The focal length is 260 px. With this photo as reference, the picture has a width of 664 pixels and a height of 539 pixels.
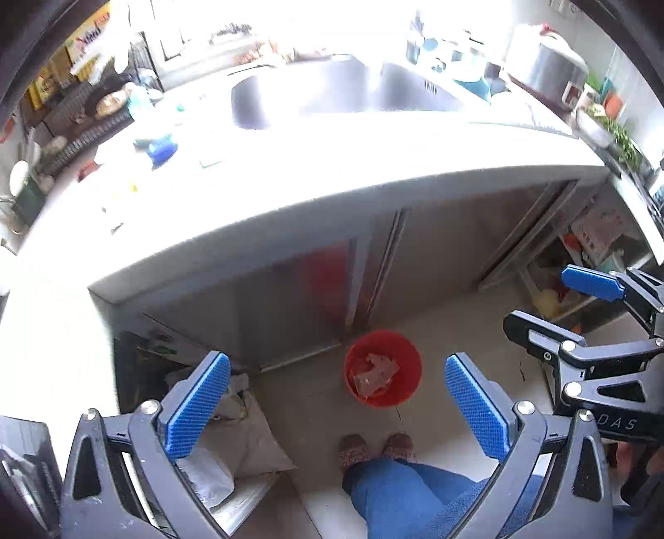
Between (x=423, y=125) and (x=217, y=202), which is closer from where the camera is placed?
(x=217, y=202)

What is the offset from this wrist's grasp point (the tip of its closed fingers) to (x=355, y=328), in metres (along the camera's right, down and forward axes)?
(0.059, 0.119, 0.605)

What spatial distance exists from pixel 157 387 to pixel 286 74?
75.9 cm

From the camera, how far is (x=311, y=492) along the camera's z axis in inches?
23.90

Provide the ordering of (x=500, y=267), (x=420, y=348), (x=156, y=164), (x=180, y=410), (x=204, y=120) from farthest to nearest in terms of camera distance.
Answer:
(x=420, y=348) → (x=500, y=267) → (x=204, y=120) → (x=156, y=164) → (x=180, y=410)

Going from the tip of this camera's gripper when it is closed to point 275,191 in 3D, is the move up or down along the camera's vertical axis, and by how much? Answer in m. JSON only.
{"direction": "up", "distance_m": 0.104}

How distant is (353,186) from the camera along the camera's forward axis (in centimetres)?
19.6

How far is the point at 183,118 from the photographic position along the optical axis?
0.910 feet

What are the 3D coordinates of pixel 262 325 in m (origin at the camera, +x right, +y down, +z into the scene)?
(-0.137, 0.090, 0.451)

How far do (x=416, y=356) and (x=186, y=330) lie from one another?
54.3 cm

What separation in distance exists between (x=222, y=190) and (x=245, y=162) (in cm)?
4.0

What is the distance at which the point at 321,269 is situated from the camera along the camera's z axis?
34.0 centimetres

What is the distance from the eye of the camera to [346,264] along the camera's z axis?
1.134 feet

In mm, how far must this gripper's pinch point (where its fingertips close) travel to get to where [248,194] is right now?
139

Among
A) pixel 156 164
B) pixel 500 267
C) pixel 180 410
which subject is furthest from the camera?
pixel 500 267

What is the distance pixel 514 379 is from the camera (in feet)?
2.480

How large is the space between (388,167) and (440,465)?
923mm

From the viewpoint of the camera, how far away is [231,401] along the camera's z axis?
0.601m

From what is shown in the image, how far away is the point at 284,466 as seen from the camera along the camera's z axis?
1.938 feet

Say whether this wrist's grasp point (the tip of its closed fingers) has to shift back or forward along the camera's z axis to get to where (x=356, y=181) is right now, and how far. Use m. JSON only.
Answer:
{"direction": "forward", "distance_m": 0.066}

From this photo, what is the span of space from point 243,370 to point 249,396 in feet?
0.274

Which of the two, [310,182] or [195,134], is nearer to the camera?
[310,182]

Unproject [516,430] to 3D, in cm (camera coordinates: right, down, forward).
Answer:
(5.5, 4.7, 5.1)

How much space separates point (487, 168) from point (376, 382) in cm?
69.2

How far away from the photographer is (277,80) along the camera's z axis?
16.58 inches

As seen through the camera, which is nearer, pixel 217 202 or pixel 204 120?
pixel 217 202

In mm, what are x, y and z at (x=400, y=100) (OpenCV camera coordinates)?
(151, -413, 468)
